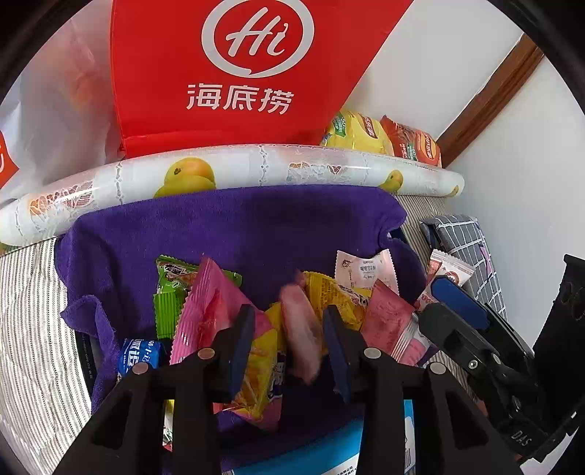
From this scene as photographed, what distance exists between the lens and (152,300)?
0.151m

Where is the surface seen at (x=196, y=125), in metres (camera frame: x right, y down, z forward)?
(-0.085, -0.119, 0.171)

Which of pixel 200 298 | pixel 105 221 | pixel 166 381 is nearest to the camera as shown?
pixel 166 381

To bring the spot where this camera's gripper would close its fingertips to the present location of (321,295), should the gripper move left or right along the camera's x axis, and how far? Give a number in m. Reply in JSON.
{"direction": "right", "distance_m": 0.025}

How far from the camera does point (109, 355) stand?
0.106m

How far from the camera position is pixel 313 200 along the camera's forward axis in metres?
0.219

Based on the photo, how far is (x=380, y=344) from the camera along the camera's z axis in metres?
0.145

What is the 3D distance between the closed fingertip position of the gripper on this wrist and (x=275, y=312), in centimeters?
1.6

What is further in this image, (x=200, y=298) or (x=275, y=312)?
(x=275, y=312)

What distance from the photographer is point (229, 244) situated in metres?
0.193

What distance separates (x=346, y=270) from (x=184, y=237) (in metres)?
0.149

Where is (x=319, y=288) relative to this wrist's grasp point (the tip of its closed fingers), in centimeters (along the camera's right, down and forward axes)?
(2.4, -0.8, 4.0)

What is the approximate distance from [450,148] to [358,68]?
50.3cm

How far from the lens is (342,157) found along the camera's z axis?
21.7 cm

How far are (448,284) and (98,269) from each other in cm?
26.3

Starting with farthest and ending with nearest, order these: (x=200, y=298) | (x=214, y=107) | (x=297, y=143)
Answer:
(x=297, y=143) > (x=214, y=107) > (x=200, y=298)

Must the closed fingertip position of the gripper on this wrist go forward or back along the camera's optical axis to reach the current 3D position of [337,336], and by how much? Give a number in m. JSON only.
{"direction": "back", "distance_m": 0.045}

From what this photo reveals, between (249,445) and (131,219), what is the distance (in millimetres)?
192

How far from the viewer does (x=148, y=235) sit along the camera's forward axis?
15.8cm

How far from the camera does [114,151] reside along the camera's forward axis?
0.172 m

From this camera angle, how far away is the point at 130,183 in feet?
0.440

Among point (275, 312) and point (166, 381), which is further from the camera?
point (275, 312)

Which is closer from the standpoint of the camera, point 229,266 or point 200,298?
point 200,298

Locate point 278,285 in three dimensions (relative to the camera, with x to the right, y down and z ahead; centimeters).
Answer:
(-0.9, 2.7, 19.5)

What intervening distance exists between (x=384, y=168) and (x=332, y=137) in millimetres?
77

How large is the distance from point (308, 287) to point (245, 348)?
93mm

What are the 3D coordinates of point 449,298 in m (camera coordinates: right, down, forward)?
(0.119, 0.033, 0.133)
